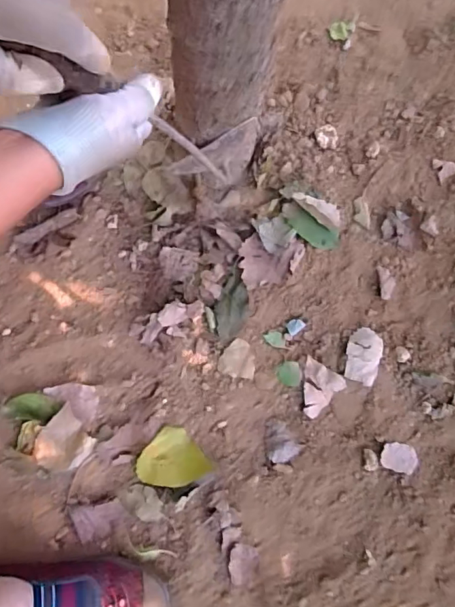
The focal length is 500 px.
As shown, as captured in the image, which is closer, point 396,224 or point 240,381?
point 240,381

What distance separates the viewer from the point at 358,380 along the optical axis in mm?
614

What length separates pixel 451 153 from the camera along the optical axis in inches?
28.20

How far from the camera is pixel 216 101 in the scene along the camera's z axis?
0.482 meters

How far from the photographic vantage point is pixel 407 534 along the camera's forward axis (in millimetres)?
588

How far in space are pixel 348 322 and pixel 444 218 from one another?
20.4 cm

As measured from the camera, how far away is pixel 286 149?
0.687m

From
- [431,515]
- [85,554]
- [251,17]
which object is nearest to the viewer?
[251,17]

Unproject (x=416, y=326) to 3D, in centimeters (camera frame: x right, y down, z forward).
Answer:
(24.6, 3.0, 66.0)

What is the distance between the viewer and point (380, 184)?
2.266 ft

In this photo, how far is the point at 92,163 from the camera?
13.05 inches

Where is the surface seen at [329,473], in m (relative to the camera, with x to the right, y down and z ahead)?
(0.122, 0.203, 0.601)

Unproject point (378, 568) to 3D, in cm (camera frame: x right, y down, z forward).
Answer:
(17.2, 30.4, 57.6)

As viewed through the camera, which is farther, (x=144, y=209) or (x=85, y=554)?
(x=144, y=209)

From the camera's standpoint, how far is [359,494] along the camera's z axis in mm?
600

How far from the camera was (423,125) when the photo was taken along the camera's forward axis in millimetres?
722

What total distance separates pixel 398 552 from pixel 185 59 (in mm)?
570

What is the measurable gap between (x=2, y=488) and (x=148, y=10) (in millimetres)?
690

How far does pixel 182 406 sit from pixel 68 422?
132 mm

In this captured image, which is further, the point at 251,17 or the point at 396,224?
the point at 396,224

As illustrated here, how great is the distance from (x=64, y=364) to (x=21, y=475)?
13.2 cm

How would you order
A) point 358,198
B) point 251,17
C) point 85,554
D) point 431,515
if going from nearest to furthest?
point 251,17
point 85,554
point 431,515
point 358,198

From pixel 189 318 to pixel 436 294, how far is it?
1.085 ft
